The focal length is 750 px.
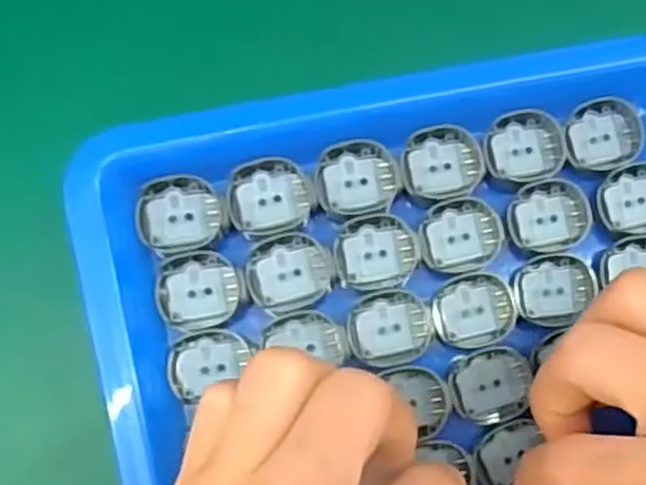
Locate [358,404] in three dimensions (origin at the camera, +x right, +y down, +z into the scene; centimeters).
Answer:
(0.9, 4.2, 19.2)

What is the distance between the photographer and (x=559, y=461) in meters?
0.198

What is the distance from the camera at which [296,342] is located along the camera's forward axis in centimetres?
25.3

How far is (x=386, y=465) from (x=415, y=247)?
77 millimetres

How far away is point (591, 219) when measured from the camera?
0.847 feet

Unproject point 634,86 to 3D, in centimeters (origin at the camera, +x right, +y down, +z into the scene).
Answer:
(11.0, -5.5, 25.9)

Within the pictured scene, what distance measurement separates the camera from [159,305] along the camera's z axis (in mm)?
256

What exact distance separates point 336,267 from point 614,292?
94mm

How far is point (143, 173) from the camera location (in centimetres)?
25.6

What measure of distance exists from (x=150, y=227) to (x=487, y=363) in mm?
121

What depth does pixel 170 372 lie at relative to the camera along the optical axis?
0.253 metres

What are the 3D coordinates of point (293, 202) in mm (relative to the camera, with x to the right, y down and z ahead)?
(-9, -13, 262)

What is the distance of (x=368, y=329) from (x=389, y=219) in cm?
3.8

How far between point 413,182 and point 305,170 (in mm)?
37

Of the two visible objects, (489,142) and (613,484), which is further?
(489,142)

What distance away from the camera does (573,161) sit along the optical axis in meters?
0.262

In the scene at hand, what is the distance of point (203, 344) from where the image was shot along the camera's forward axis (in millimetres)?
254

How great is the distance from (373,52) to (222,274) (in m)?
0.153

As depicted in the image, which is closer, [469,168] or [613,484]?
[613,484]

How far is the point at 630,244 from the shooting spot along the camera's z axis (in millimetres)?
257
